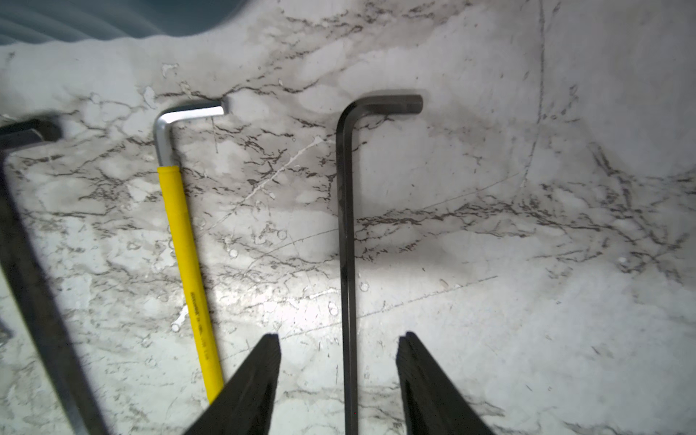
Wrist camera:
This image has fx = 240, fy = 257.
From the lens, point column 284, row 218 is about 13.3cm away.
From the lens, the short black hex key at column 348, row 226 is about 13.2cm away.
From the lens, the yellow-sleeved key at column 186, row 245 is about 12.9cm away.
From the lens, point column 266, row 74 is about 12.0cm away.
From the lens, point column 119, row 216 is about 13.1cm away.
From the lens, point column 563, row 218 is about 13.5cm away.
